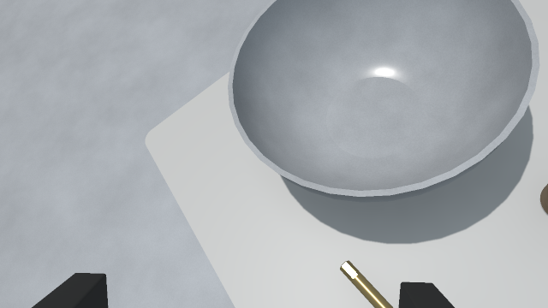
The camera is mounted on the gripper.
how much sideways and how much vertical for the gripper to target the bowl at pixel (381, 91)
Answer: Right by 7.9cm, up by 5.7cm
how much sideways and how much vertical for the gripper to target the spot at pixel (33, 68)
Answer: Left by 25.8cm, up by 7.9cm
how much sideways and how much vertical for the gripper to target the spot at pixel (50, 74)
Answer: Left by 23.2cm, up by 7.3cm
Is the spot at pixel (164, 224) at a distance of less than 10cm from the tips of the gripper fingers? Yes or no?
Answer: No
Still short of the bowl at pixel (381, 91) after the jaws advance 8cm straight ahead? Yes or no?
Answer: Yes
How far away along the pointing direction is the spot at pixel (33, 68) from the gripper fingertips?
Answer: Around 31.6cm
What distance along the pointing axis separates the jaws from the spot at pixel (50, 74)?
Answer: Around 30.2cm
